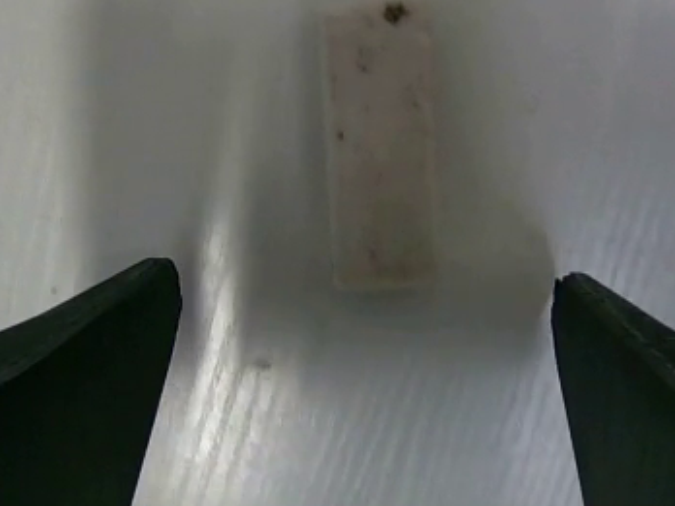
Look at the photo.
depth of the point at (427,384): 0.16 m.
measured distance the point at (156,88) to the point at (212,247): 0.03 m.
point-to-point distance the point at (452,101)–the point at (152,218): 0.06 m.
